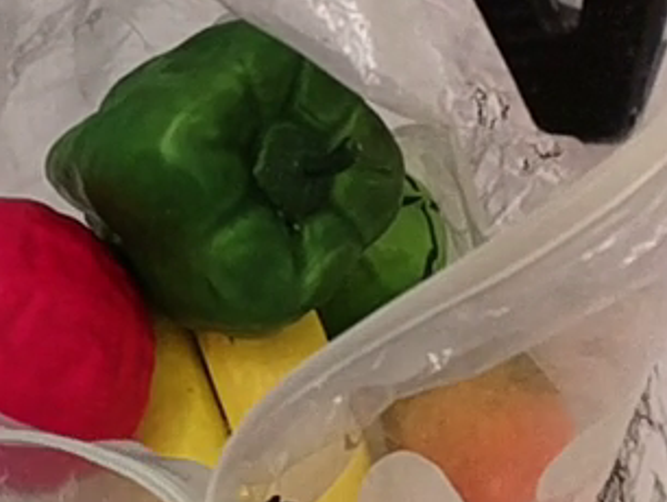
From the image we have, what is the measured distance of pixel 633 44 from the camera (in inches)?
3.67

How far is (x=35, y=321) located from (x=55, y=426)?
0.076 ft

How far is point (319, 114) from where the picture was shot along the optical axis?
0.555ft

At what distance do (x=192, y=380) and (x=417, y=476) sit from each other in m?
0.062

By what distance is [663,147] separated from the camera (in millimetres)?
90

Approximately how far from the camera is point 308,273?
0.166 m

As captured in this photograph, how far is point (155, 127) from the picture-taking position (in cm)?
15.4

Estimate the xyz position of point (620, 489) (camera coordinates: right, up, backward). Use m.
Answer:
(0.142, -0.116, -0.339)

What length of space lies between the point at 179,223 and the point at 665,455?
1.005 ft

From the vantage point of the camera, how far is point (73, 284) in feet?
0.521

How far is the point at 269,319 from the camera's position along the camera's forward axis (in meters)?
0.167

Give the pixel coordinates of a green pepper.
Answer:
(238, 173)

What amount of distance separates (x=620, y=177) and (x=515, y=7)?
0.098ft

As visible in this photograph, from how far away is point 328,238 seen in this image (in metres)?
0.167

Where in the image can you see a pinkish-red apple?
[7,313]

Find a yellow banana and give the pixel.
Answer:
(258, 383)

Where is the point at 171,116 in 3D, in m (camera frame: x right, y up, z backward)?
(-0.034, 0.028, -0.155)
